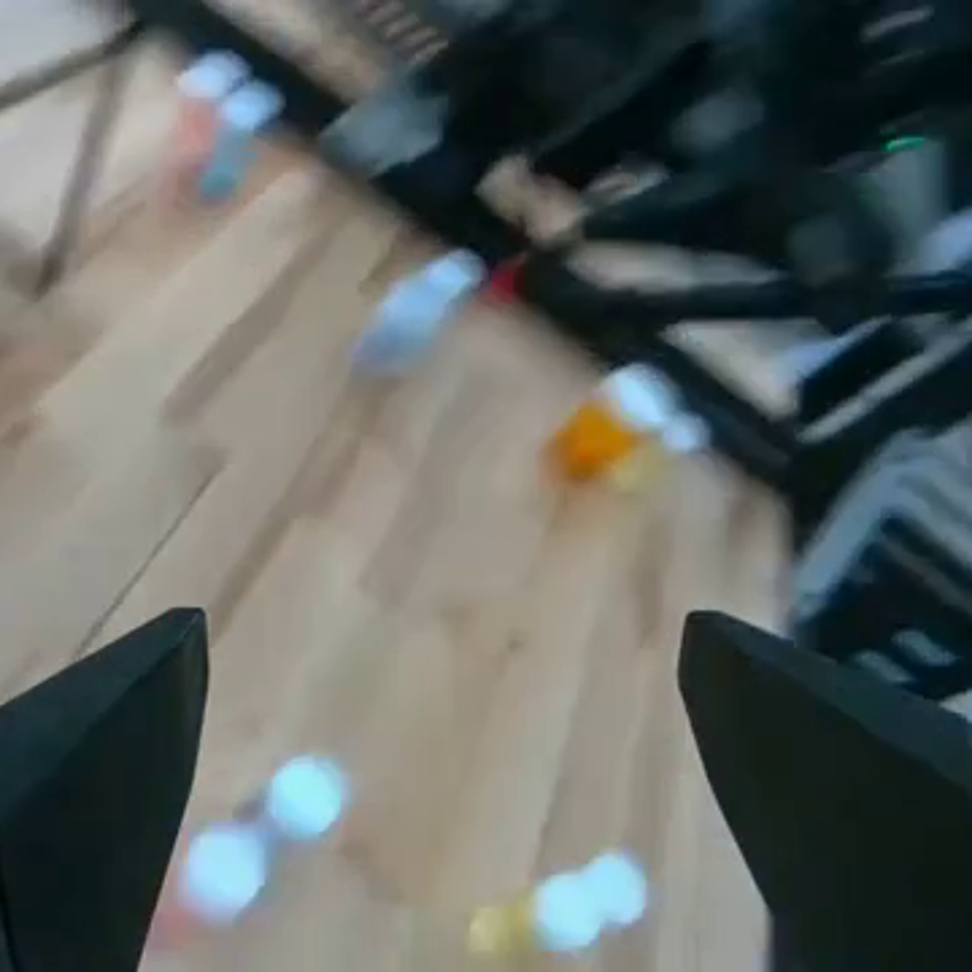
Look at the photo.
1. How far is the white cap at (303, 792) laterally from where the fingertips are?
Left by 33 millimeters.
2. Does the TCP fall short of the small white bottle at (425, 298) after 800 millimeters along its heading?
No.
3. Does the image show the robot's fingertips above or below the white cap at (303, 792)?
Above.
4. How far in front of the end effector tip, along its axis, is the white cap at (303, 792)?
Approximately 152 millimeters.
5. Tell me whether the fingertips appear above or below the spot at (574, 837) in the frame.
Above.
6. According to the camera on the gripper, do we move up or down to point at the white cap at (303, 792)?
Down.
